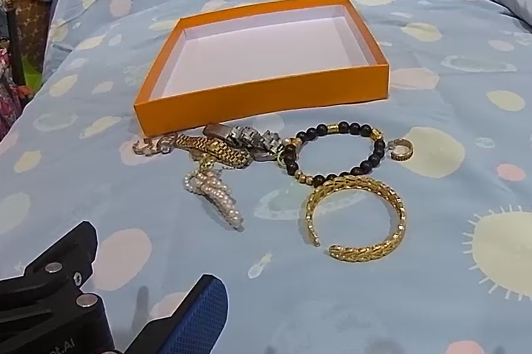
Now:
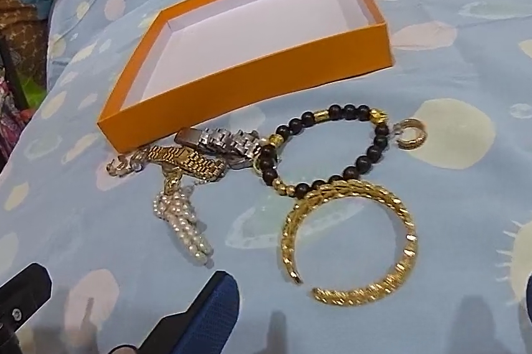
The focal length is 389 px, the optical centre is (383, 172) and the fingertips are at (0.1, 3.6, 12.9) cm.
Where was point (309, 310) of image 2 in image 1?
[326, 264]
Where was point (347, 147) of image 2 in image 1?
[352, 153]
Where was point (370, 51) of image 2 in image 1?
[372, 84]
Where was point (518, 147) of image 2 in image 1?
[481, 167]
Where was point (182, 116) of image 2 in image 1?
[211, 113]
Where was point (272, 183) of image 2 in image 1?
[293, 173]
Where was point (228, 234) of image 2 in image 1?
[257, 208]
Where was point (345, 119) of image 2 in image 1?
[350, 133]
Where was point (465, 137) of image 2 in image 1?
[442, 156]
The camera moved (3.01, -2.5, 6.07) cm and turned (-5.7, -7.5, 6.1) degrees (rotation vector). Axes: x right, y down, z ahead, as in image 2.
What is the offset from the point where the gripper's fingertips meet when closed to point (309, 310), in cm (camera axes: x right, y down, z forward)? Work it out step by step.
Match in image 1: (326, 264)
Lens distortion: small
Corrected for the turn = (326, 264) rotated by (5.7, 7.5, -6.1) degrees = (386, 226)
Parallax in y = 226 - 310 = -84 px
Pixels from centre = 226 - 172 = 54 px
Depth = (focal length × move down - pixels from centre × move ahead) / parallax = (389 × (-2.5) - 54 × 6.07) / (-84) = (-972.5 - 327.78) / (-84) = -1300.28 / (-84) = 15.5 cm
Right of the camera ≈ -3.2 cm
Down from the camera ≈ 5.8 cm
Offset = (right, down, depth) - fingertips = (-3.2, 5.8, 15.5) - (0.1, 3.6, 12.9) = (-3.3, 2.2, 2.6) cm
Between the fingers? no
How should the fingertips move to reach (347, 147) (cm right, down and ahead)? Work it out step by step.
Match in image 1: (352, 153)
Lens distortion: small
Corrected for the turn = (352, 153) rotated by (5.7, 7.5, -6.1) degrees = (399, 115)
Parallax in x = 399 - 347 = 52 px
Pixels from centre = 399 - 383 = 16 px
Depth = (focal length × move right - pixels from centre × move ahead) / parallax = (389 × 3.01 - 16 × 6.07) / 52 = (1170.89 - 97.12) / 52 = 1073.77 / 52 = 20.6 cm
Right of the camera = (x - centre x) × depth / focal length = (347 - 383) × 20.6 / 389 = -1.9 cm
Down from the camera = (y - centre y) × depth / focal length = (147 - 172) × 20.6 / 389 = -1.3 cm
Offset = (right, down, depth) - fingertips = (-1.9, -1.3, 20.6) - (0.1, 3.6, 12.9) = (-2.0, -4.9, 7.7) cm
Between the fingers? no
